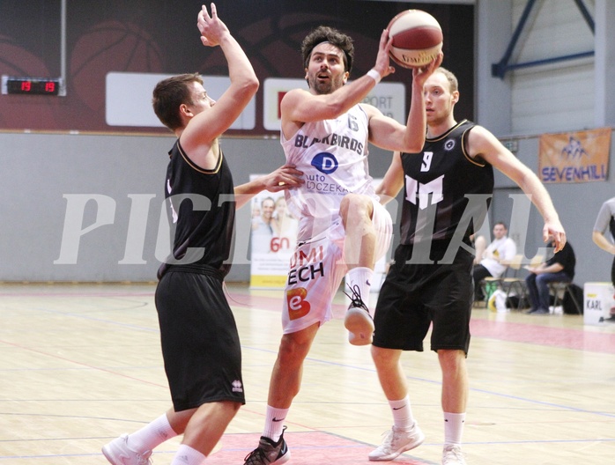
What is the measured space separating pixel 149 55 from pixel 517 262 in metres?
9.08

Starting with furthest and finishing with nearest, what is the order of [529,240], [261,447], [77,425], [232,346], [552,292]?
[529,240]
[552,292]
[77,425]
[261,447]
[232,346]

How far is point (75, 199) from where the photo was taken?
66.3ft

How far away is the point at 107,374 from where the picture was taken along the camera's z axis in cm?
762

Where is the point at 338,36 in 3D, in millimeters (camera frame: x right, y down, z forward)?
(154, -963, 4559)

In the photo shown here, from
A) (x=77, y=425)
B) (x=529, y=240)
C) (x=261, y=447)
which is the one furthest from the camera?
(x=529, y=240)

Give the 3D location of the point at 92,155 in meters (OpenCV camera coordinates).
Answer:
(-4.70, -1.68, 20.25)

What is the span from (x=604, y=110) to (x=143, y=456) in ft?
49.3

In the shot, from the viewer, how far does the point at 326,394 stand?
6.79m

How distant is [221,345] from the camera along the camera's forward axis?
3.52 metres

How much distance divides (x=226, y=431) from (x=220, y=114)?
237 cm

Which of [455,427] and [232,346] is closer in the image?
[232,346]

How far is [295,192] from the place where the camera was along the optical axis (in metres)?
4.60

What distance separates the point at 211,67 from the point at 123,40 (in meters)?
1.96

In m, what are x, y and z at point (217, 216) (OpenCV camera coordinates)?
(-0.35, -0.06, 3.63)

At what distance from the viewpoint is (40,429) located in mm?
5266

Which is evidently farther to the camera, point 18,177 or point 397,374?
point 18,177

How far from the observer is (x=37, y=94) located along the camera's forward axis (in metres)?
19.5

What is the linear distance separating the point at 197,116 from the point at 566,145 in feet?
50.5

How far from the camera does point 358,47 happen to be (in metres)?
21.0

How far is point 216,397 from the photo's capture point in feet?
11.3

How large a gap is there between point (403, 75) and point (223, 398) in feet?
60.3

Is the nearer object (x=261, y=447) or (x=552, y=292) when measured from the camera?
(x=261, y=447)
